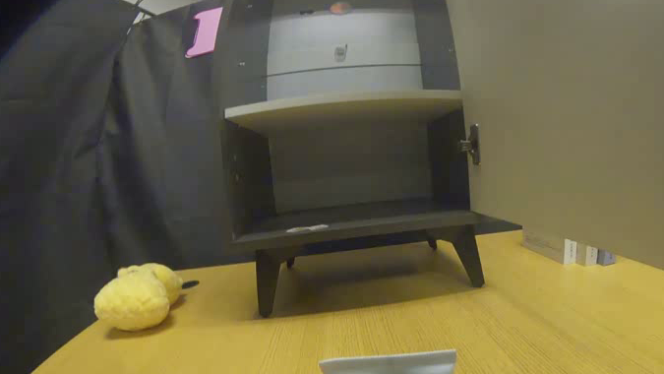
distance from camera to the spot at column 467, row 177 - 43 cm
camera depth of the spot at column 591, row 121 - 19 cm
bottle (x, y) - no bottle in this image
